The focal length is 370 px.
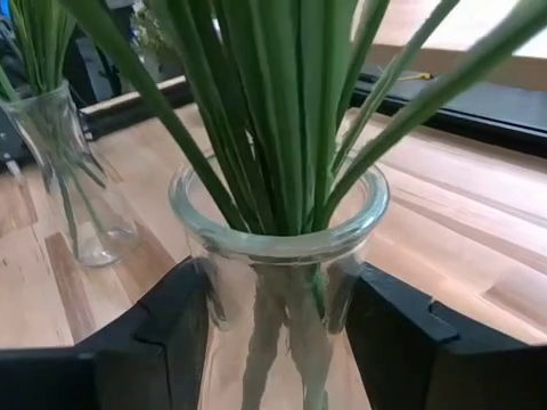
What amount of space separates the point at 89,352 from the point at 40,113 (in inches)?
9.78

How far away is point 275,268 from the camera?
2.95 inches

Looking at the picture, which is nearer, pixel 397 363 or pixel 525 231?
pixel 397 363

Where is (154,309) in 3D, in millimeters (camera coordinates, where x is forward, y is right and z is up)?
(69, -23, -20)

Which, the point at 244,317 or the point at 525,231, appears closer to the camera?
the point at 244,317

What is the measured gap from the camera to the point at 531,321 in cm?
21.7

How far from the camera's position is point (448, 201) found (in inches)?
12.49

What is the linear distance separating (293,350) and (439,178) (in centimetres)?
30.0

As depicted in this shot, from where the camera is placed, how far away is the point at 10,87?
216 mm

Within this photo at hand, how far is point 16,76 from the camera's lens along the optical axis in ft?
0.73

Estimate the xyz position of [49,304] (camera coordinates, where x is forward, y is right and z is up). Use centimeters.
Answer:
(26.8, -17.1, -7.6)

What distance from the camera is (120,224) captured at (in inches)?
12.69

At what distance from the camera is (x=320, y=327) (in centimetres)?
9.0

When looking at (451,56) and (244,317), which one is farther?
(451,56)

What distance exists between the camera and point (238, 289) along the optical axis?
3.19 inches

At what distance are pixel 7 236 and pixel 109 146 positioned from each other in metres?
0.20
